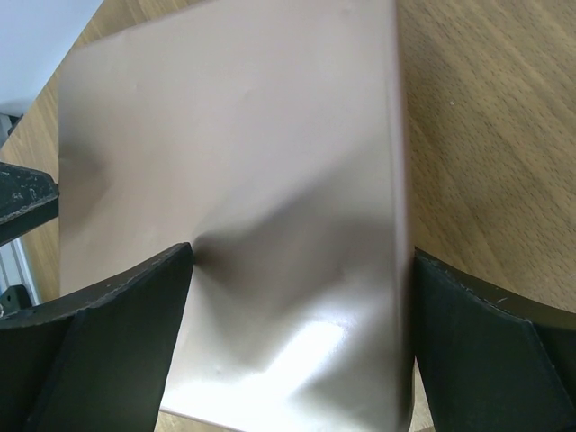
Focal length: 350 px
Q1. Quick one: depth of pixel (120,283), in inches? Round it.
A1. About 4 inches from the camera.

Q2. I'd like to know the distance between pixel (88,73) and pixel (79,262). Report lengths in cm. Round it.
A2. Roughly 10 centimeters in a straight line.

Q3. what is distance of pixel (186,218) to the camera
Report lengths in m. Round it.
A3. Looks like 0.14 meters.

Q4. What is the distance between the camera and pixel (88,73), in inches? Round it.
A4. Pixel (88,73) sits about 7 inches away.

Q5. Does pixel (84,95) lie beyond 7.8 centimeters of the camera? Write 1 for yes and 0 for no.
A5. 1

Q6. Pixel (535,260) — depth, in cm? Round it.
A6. It's roughly 14 centimeters from the lens.

